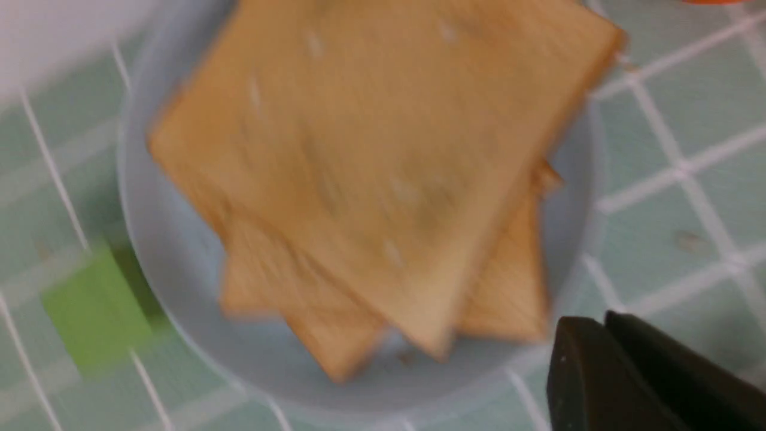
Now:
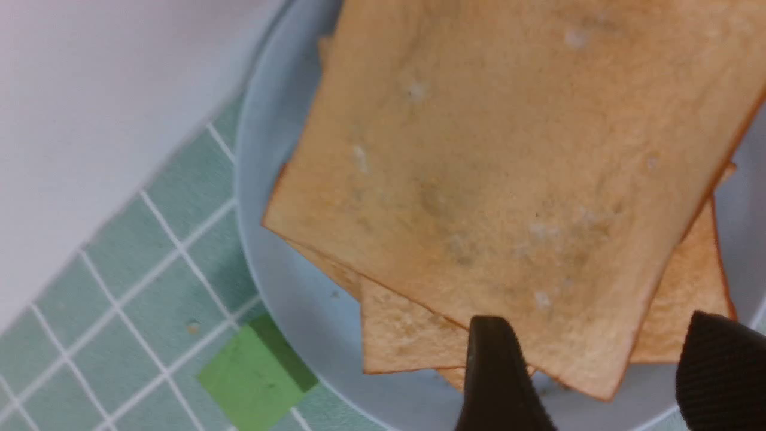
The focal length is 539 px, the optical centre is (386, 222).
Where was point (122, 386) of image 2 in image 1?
out of view
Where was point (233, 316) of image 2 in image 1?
[88, 240]
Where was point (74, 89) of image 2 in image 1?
out of view
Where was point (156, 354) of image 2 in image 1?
out of view
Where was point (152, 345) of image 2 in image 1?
out of view
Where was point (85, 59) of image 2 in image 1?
out of view
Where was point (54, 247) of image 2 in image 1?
out of view
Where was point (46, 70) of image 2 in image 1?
out of view
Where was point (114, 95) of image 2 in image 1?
out of view
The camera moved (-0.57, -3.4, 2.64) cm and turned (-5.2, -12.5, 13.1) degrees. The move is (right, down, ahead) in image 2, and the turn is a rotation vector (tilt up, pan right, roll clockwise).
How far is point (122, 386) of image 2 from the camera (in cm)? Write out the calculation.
Same point in image 1: out of view, so can't triangulate
Depth by eye ≈ 27.2 cm
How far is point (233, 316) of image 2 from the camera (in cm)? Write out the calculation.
Same point in image 1: (88, 240)
Lens distortion: small
With the camera's turn undone = (88, 240) rotated by (5.2, 12.5, -13.1) degrees = (232, 240)
Shift in y = 240 - 316 = -76 px
Pixels from centre = 240 - 222 = 18 px
Depth = (focal length * move down - pixels from centre * move ahead) / shift = (539 * (-3.4) - 18 * 2.64) / (-76) = (-1832.6 - 47.52) / (-76) = -1880.12 / (-76) = 24.7 cm
